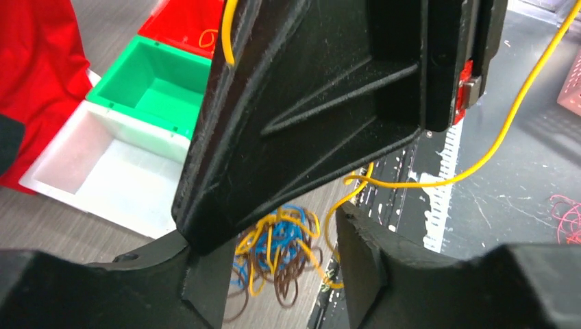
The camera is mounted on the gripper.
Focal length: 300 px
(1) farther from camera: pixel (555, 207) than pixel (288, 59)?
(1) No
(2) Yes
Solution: 2
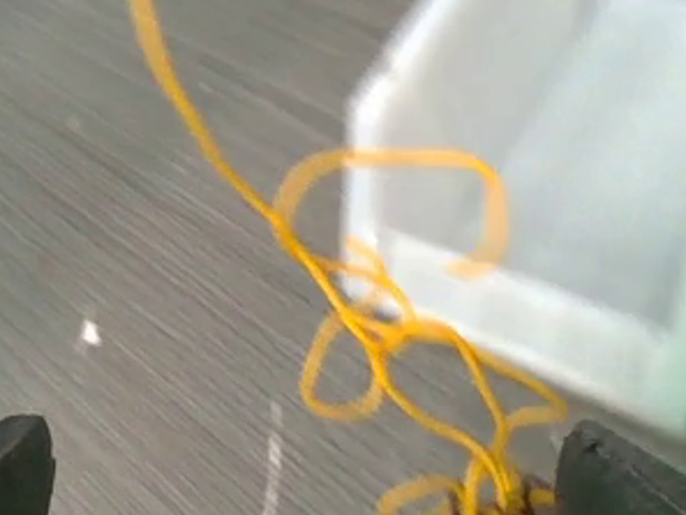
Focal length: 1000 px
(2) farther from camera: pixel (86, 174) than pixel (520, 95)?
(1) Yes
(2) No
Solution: 1
